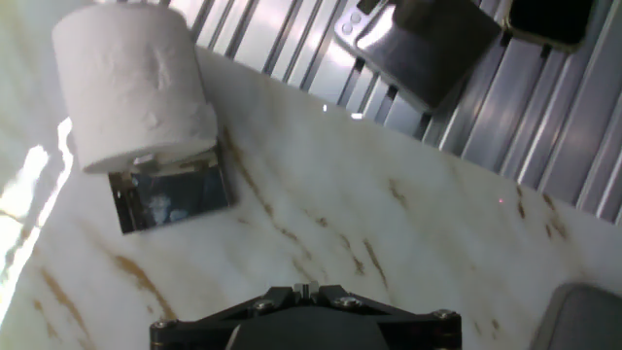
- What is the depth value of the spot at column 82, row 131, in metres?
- approximately 0.320 metres
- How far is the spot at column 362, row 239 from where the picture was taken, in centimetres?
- approximately 41.7 centimetres
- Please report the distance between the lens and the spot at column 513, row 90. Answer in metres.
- approximately 0.423 metres
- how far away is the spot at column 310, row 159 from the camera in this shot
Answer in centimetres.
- approximately 42.2 centimetres
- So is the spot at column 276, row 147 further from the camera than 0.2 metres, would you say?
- yes
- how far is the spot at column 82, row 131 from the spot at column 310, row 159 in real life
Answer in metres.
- approximately 0.195 metres
